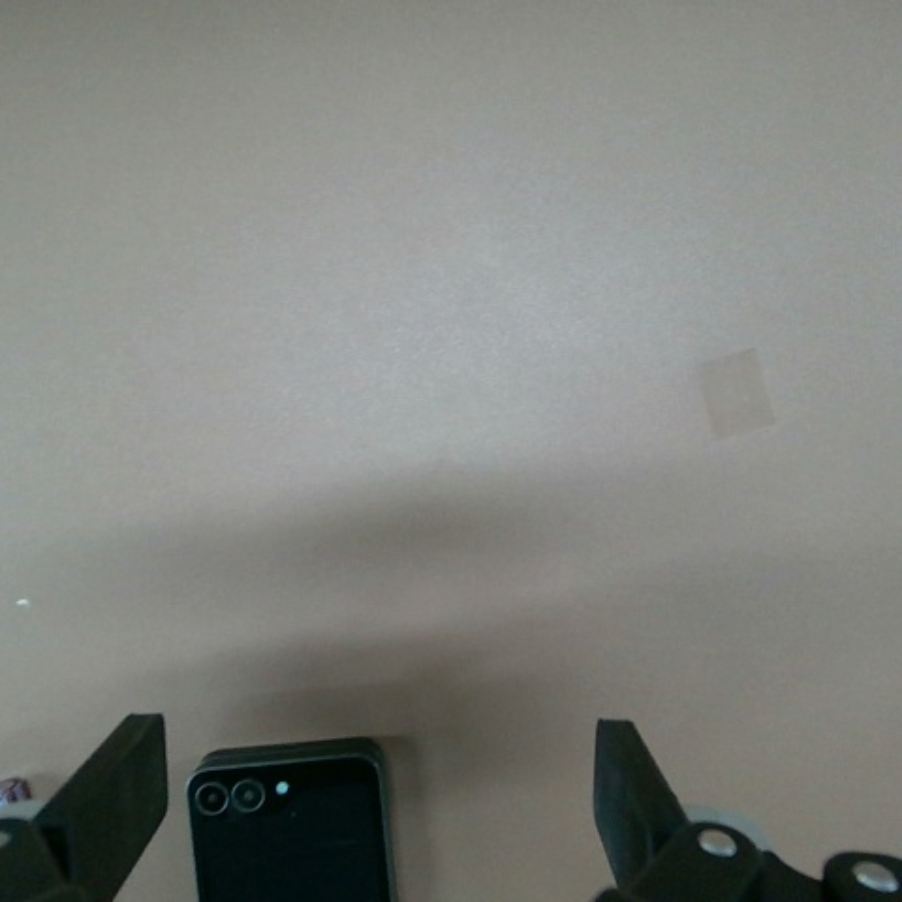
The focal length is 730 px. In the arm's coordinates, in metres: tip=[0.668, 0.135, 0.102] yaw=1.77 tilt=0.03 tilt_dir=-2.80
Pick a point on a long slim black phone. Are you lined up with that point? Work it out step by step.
Long slim black phone: pixel (286, 818)
Going straight down, the gripper lands at: (403, 606)
Gap right in the image ≈ -0.043 m
Gap up in the image ≈ -0.074 m
Image right, in the arm's axes = (cos(yaw), sin(yaw)) = (cos(1.77), sin(1.77)) = (-0.198, 0.980)
Image up, in the arm's axes = (-sin(yaw), cos(yaw)) = (-0.980, -0.198)
Move = gap right · image right + gap up · image up = -0.043 · (-0.198, 0.980) + (-0.074) · (-0.980, -0.198) = (0.081, -0.027) m
New position = tip + move = (0.668, 0.135) + (0.081, -0.027) = (0.749, 0.108) m
Length of the move = √(0.081² + (-0.027)²) = 0.085 m
Lined up (within 0.02 m)? 0.085 ≥ 0.02, so no
